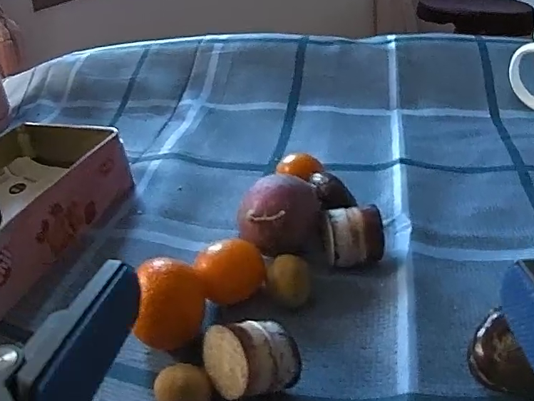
Measured horizontally, which is nearer the left border of the photo: the cut brown-and-white roll or the mid-sized tangerine at column 230, row 270?
Answer: the mid-sized tangerine
Counting objects from the left edge of the photo, would the cut brown-and-white roll be counted before the mid-sized tangerine at column 230, row 270?
Answer: no
